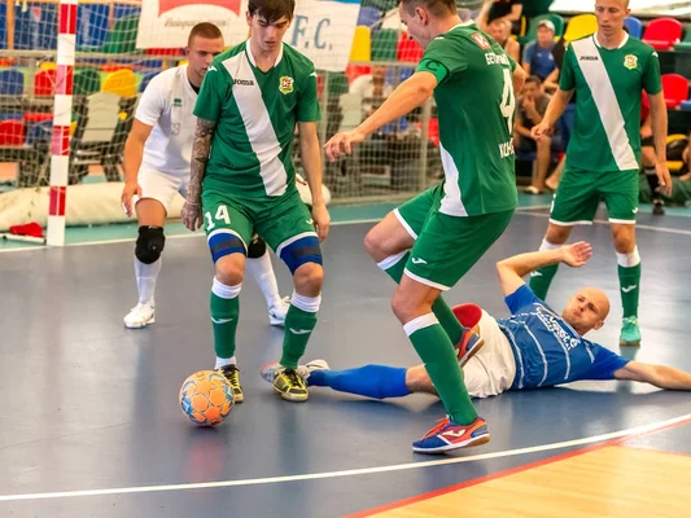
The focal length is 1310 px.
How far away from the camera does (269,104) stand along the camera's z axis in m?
6.12

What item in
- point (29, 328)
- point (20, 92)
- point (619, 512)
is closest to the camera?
point (619, 512)

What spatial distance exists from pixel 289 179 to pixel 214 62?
0.66 m

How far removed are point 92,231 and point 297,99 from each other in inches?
226

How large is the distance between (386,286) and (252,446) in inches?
158

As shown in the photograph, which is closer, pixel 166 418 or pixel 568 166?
pixel 166 418

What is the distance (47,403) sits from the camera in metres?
5.92

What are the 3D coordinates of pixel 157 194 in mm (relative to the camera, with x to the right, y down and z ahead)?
(-1103, -377, 7719)

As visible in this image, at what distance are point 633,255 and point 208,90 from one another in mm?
3030

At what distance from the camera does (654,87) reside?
7655mm

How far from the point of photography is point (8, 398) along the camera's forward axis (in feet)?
19.6

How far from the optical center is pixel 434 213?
17.6 feet

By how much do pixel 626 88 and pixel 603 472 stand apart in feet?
10.6

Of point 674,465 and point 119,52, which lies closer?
point 674,465

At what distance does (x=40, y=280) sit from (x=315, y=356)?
2808mm

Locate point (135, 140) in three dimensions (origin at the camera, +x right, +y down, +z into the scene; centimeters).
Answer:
(-116, -65, 724)

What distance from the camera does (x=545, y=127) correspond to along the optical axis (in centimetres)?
768

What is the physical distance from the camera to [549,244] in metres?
7.89

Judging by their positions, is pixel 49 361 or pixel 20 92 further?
pixel 20 92

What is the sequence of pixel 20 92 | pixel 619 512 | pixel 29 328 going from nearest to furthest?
pixel 619 512, pixel 29 328, pixel 20 92

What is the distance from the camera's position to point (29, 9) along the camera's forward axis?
48.7 feet

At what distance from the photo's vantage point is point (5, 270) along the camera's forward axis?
30.7 ft

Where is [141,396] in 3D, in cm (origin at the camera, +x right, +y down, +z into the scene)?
(-94, 64, 609)
